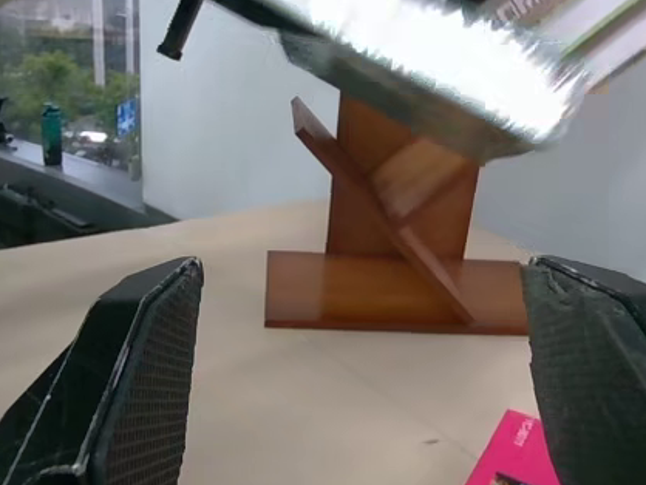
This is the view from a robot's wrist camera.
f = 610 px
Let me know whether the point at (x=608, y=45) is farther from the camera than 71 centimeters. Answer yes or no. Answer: No.
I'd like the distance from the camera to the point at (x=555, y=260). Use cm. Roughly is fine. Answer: 10 centimeters.
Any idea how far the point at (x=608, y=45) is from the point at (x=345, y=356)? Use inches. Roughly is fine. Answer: 12 inches.
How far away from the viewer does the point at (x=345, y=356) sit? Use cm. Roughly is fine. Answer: 48 centimeters.
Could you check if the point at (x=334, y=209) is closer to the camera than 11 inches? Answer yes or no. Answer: No.
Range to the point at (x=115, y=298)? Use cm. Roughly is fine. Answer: 8 centimeters.
